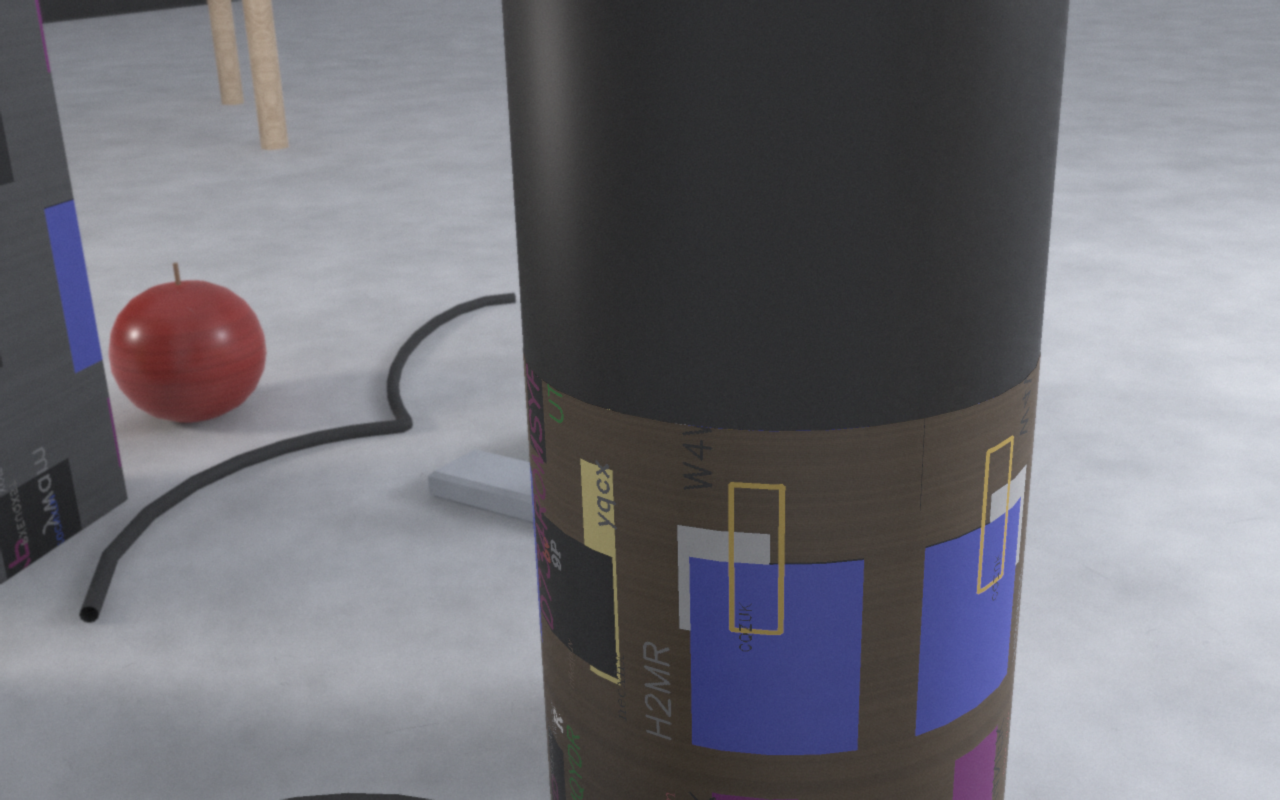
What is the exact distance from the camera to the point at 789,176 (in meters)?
0.176

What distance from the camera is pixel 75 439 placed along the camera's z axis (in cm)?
51.5

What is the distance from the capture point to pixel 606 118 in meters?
0.183

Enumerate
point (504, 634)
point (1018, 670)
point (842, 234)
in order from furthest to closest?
point (504, 634)
point (1018, 670)
point (842, 234)

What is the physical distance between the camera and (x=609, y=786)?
22.5 cm

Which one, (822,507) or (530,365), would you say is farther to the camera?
(530,365)

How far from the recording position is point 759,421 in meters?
0.189

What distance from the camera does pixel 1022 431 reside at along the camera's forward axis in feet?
0.689

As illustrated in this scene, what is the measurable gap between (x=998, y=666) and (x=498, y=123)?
1.327 m

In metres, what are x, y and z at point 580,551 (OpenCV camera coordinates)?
(-0.010, 0.024, 0.214)

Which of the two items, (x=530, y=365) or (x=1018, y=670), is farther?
(x=1018, y=670)

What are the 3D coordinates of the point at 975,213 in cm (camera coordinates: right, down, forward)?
(4.7, -2.6, 18.5)

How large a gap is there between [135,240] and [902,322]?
3.002ft

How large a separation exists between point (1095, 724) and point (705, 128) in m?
0.274

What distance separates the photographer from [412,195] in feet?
3.679

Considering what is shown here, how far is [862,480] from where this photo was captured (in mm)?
192

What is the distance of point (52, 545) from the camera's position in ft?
1.662

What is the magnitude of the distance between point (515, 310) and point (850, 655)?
23.90 inches

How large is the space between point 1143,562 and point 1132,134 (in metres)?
0.938

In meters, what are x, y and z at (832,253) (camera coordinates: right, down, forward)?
(0.026, -0.020, 0.180)

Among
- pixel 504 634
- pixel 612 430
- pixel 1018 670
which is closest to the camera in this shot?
pixel 612 430

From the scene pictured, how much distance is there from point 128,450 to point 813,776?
47.2 centimetres
